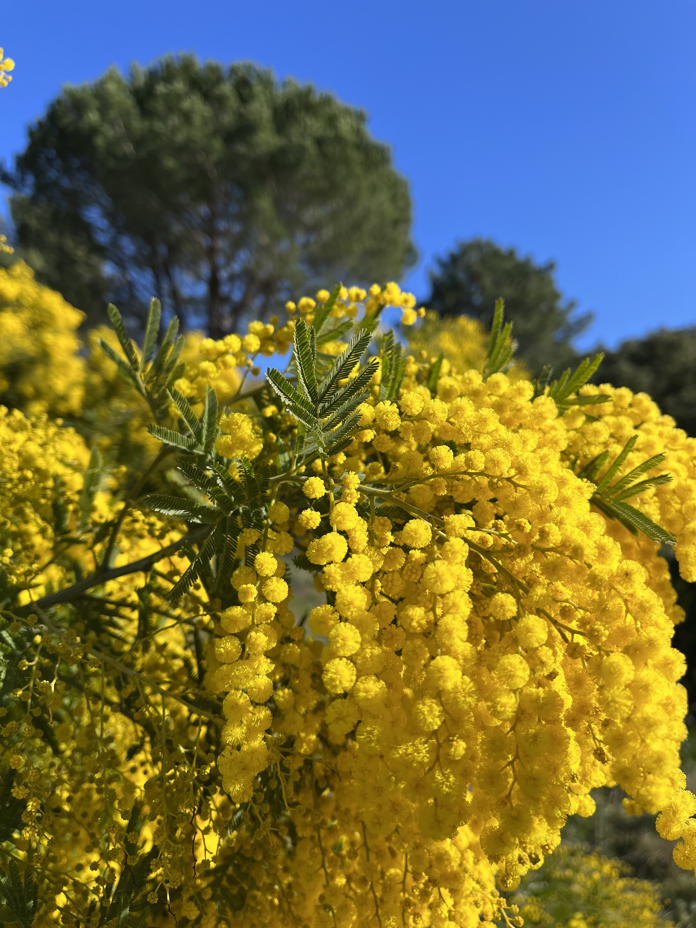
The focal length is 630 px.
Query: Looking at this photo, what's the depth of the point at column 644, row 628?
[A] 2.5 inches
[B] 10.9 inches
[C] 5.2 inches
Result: C
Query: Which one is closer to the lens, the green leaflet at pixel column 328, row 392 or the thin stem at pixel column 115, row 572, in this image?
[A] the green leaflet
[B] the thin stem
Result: A
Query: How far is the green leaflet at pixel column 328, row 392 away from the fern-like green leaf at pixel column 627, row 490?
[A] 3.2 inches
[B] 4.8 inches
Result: A
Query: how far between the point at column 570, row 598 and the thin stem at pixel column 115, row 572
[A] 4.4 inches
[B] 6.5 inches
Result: A
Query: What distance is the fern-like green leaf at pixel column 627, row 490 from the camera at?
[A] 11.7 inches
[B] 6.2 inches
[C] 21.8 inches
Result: B
